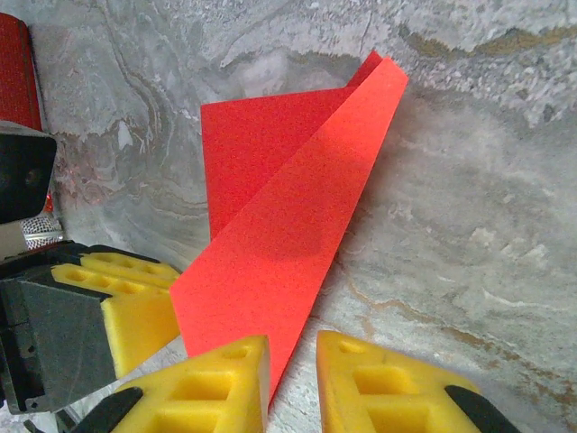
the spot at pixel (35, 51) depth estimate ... 33.6 cm
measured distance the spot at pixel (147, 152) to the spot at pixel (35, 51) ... 24.1 cm
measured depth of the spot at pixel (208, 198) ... 16.4 cm
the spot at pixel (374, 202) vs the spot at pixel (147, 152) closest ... the spot at pixel (374, 202)
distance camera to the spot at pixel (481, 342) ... 9.1 cm
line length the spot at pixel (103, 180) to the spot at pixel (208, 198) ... 14.1 cm
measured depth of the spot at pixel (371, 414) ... 5.7 cm
